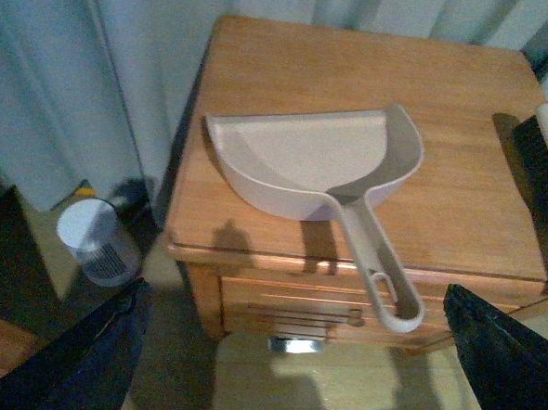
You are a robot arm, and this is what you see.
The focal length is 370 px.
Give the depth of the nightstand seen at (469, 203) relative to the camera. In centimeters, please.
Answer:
41.8 centimeters.
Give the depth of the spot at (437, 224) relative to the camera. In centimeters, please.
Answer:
39.7 centimeters.
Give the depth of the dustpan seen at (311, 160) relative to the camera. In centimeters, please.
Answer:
42.9 centimeters.
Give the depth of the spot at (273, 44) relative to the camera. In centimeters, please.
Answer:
54.3 centimeters.
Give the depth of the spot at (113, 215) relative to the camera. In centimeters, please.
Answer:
68.5 centimeters.
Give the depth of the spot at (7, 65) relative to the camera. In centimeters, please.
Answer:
55.3 centimeters.
